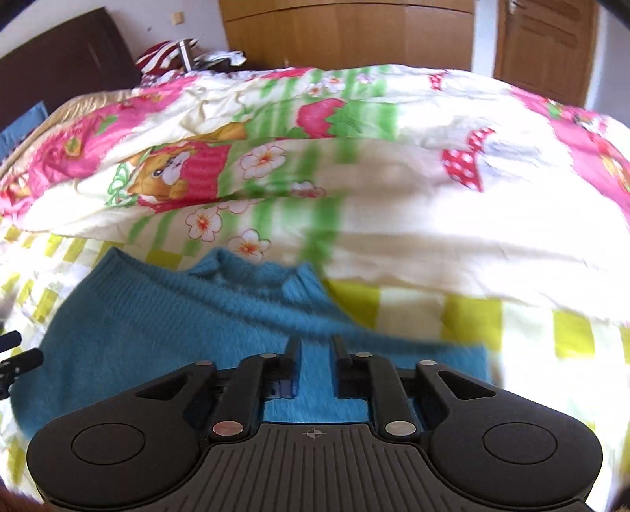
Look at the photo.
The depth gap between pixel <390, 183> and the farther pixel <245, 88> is eleven inches.
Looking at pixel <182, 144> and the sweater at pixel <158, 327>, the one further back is pixel <182, 144>.
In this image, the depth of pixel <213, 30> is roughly fifty-six inches.
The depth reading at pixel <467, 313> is nine inches.
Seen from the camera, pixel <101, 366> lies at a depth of eight inches.
